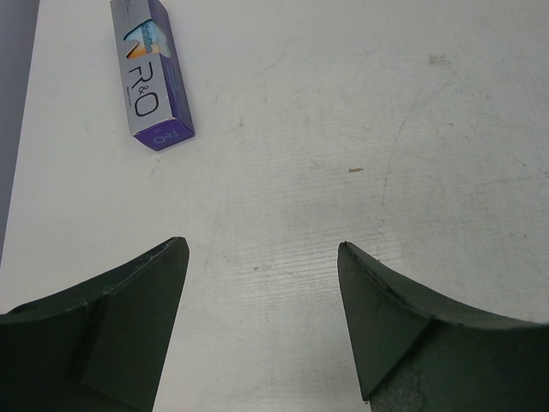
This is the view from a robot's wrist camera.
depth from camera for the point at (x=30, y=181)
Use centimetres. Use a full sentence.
In this image, the depth of the point at (x=30, y=181) is roughly 39.1 centimetres.

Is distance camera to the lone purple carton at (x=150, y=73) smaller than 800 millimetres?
Yes.

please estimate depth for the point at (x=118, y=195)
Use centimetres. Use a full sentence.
The distance from the camera to the point at (x=118, y=195) is 35.4 centimetres.

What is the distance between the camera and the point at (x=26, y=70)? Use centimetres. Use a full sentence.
The point at (x=26, y=70) appears at a camera distance of 48.7 centimetres.

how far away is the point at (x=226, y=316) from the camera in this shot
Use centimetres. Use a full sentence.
In this image, the depth of the point at (x=226, y=316) is roughly 29.2 centimetres.

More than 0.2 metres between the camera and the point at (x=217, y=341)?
Yes.

